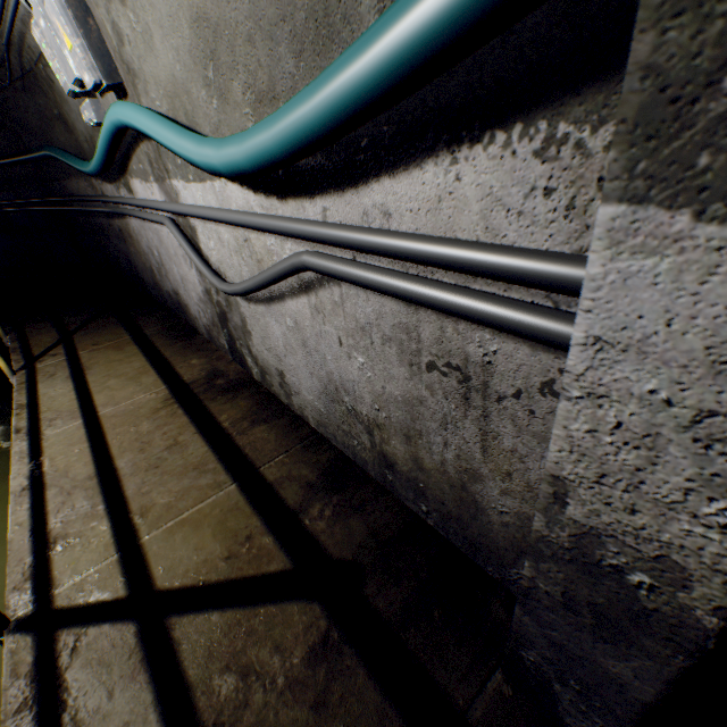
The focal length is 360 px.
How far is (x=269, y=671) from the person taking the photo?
1.12 m

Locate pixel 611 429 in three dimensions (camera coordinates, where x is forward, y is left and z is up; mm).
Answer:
(502, -343, -92)

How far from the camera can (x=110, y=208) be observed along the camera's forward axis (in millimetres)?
3490

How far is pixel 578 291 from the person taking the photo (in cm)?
57

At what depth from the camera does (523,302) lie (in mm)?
652

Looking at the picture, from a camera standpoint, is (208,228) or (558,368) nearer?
(558,368)

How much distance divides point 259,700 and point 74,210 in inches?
205

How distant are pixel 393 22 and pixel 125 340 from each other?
369 cm

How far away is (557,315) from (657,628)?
0.53m

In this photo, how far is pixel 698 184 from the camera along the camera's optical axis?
13.2 inches

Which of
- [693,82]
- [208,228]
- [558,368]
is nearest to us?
[693,82]

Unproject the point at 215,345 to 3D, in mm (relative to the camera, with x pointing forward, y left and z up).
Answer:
(3135, 1278, 152)

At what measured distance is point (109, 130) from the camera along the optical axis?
7.29 feet

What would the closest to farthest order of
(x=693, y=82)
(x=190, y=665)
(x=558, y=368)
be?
(x=693, y=82) < (x=558, y=368) < (x=190, y=665)

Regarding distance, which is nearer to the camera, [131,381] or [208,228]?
[208,228]

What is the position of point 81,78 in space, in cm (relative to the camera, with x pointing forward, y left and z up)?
(221, 171, 173)

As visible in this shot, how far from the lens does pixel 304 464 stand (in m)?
1.85

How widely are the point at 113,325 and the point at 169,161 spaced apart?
2.42m

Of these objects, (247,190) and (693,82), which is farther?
(247,190)

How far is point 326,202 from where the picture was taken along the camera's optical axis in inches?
44.5

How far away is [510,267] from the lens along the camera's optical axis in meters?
0.63

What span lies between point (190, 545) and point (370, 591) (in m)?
0.78

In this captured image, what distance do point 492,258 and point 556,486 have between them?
0.41m
